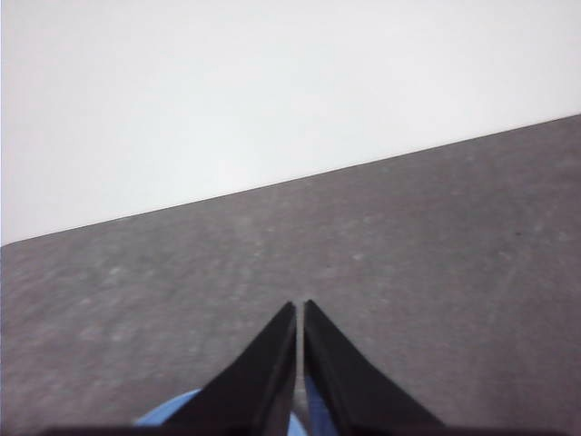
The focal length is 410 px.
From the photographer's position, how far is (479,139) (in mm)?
706

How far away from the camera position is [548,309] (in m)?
0.38

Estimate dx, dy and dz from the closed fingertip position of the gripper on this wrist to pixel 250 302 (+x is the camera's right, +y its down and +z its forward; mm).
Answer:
(-60, 77, 387)

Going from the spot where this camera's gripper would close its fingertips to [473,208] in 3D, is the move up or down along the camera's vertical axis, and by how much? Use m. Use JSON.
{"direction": "up", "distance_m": 0.041}

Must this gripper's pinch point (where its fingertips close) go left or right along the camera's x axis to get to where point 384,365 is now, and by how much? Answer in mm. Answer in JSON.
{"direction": "right", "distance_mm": 79}

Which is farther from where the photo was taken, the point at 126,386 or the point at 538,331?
the point at 126,386

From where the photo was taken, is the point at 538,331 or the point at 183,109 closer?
the point at 538,331

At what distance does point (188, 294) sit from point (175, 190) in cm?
32.1

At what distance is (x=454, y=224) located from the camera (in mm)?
526

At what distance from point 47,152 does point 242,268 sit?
0.50 metres

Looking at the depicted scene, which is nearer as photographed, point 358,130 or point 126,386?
point 126,386

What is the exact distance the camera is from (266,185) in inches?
31.40

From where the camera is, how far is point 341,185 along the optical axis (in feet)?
2.32

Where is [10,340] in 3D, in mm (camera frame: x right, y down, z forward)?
(-413, 177, 588)

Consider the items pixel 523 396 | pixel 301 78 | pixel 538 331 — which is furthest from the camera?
pixel 301 78

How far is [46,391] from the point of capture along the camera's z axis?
18.72 inches

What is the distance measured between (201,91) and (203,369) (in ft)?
1.54

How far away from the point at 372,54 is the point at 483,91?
19.1cm

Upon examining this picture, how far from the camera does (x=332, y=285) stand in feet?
1.61

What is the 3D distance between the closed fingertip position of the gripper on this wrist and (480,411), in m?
0.27

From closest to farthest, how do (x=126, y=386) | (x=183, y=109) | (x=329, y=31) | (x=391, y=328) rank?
(x=391, y=328) < (x=126, y=386) < (x=329, y=31) < (x=183, y=109)

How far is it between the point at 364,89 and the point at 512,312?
1.415 ft

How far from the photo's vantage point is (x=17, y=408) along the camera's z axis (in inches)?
18.31

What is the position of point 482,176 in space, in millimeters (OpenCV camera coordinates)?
(271, -59, 604)

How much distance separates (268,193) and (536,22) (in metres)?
0.50

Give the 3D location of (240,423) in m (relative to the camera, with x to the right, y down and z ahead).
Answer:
(-0.009, 0.033, 0.066)

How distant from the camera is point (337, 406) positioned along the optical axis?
7.2 centimetres
